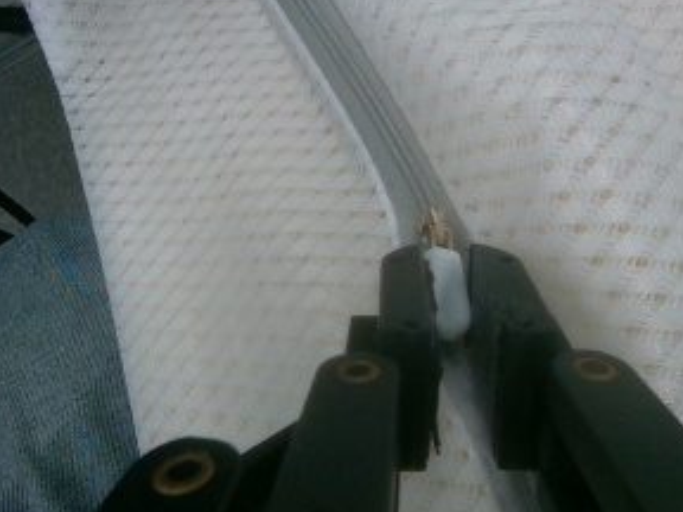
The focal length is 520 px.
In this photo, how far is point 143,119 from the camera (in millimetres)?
170

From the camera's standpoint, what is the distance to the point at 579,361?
68 mm

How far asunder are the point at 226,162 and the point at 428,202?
66 millimetres

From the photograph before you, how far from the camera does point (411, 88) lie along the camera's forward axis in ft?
0.423

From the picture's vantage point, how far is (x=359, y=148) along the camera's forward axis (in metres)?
0.130

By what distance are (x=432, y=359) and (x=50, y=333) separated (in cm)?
19.5

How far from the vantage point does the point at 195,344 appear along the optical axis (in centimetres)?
15.0

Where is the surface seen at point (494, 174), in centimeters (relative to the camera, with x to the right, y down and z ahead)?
(3.9, -2.1, 12.7)

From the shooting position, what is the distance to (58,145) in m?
1.178

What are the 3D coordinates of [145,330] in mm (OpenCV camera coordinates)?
(-56, 22, 156)

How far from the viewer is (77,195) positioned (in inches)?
44.44

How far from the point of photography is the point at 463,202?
118 mm

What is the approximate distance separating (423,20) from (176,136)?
81mm

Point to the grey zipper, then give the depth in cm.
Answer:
(356,100), 13.5 cm

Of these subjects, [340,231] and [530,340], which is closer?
[530,340]

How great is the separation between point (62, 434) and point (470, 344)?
19.0 cm

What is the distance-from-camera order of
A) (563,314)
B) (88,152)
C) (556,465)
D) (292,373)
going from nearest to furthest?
(556,465), (563,314), (292,373), (88,152)

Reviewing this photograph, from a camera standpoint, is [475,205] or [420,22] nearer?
[475,205]
